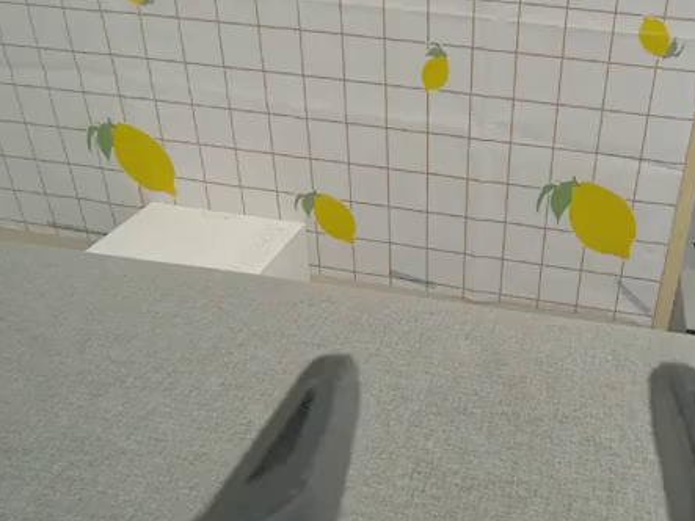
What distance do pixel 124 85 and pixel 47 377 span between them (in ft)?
2.341

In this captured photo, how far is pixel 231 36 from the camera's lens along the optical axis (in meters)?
0.941

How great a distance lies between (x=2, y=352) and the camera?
399 millimetres

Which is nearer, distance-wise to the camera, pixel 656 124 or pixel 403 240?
pixel 656 124

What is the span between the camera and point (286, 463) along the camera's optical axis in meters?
0.091

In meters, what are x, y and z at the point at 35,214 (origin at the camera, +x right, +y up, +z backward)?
(-0.437, 0.063, -1.186)

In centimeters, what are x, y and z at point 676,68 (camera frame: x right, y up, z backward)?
(34.0, 20.0, -76.8)

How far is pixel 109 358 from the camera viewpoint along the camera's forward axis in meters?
0.392

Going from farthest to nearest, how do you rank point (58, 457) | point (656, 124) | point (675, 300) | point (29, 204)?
point (29, 204) → point (675, 300) → point (656, 124) → point (58, 457)

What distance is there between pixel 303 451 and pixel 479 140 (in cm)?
82.6

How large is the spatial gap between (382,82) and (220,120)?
221 mm

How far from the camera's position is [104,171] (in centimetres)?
110.3

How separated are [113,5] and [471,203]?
48.0cm

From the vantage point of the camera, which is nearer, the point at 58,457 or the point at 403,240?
the point at 58,457

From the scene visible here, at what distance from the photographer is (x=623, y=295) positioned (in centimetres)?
90.6

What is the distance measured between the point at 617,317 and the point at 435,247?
0.244 meters

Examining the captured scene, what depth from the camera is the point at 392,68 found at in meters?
0.886

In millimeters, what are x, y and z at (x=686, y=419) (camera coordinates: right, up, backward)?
(42, -20, -90)

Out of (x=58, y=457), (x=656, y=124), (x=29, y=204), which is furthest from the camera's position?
(x=29, y=204)

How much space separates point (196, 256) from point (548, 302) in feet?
1.407

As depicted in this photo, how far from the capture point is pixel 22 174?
1.157 metres

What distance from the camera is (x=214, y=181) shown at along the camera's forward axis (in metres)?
1.047
